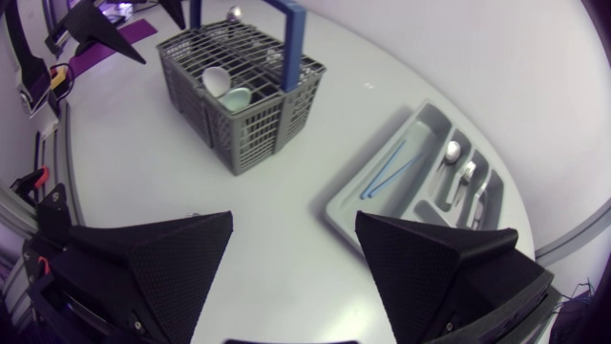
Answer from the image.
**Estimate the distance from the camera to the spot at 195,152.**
approx. 29.8 centimeters

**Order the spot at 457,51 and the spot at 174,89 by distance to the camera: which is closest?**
the spot at 174,89

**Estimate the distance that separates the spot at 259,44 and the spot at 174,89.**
approx. 14.5 centimeters

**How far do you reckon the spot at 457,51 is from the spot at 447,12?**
approx. 12.0 centimeters

